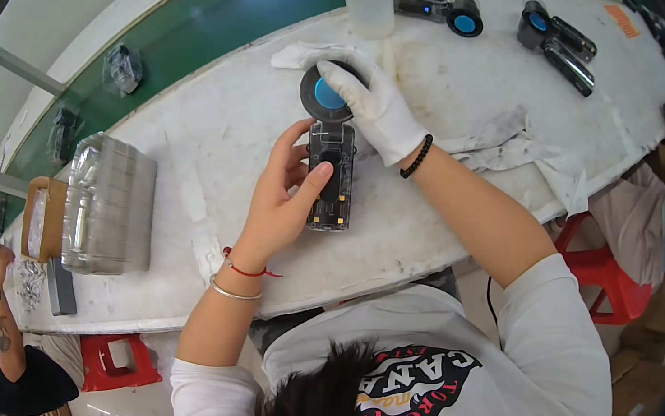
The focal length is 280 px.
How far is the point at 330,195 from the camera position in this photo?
28.0cm

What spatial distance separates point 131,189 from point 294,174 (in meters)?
0.25

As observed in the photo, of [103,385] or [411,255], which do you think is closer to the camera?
[411,255]

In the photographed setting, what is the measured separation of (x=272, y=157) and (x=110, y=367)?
1755mm

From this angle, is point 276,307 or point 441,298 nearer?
point 276,307

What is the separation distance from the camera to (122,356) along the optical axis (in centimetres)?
120.4

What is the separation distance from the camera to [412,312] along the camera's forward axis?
1.438 ft

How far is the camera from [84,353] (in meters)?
0.71

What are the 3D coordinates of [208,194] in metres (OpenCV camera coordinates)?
(-0.170, -0.019, 0.357)

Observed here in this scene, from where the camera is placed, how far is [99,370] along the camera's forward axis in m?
0.75

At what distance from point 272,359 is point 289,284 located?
285 mm

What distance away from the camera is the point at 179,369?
265mm

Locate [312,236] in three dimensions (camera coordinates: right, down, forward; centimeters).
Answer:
(-2.3, 3.3, 32.4)

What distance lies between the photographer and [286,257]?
324mm

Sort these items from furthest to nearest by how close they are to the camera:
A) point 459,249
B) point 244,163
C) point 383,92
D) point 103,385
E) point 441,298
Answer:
point 103,385 > point 441,298 > point 244,163 > point 459,249 > point 383,92

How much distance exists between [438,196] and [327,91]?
5.81 inches

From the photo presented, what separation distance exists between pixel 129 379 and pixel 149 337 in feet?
1.50

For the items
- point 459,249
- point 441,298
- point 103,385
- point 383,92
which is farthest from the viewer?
point 103,385

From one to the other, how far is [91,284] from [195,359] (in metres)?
0.32

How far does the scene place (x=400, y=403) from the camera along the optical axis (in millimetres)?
215

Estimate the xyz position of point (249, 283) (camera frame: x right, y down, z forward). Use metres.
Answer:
(-0.084, 0.079, 0.273)

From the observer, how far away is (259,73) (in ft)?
1.27

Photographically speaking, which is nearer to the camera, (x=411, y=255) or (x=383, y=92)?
(x=383, y=92)
